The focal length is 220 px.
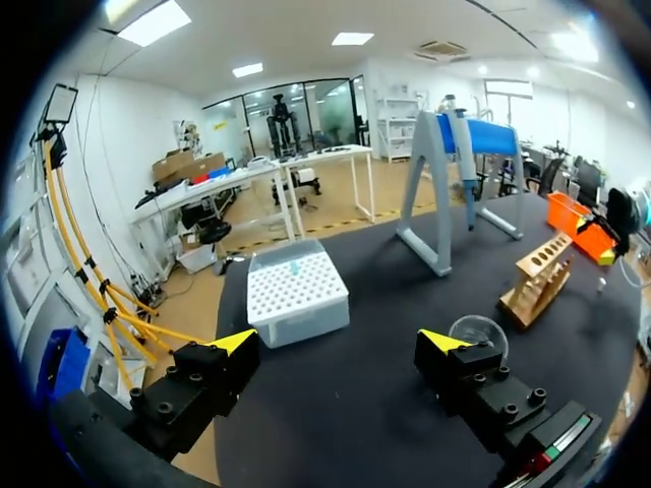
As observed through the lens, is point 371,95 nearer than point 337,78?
Yes

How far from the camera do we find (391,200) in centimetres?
258.0

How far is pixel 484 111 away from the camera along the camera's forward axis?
219.0 cm

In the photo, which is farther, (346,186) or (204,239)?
(346,186)

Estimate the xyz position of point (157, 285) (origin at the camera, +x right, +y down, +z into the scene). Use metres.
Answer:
(-1.854, 0.316, 1.652)

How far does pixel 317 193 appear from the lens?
3.050 meters

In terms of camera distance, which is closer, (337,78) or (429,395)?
(429,395)

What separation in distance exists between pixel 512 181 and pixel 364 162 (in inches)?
128.99

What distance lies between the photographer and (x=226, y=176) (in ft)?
5.140

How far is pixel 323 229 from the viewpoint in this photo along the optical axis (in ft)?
7.110

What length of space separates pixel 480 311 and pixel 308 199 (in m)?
2.859

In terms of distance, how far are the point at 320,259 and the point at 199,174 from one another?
9.565ft

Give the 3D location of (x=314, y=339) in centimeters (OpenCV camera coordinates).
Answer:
(-3.0, 11.7, 28.3)

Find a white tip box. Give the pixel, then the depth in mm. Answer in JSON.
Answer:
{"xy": [297, 295], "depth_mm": 265}

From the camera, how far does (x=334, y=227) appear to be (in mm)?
2172

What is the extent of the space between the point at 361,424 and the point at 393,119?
16.397 ft

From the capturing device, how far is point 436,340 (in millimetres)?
84

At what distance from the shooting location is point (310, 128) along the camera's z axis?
5.052 m
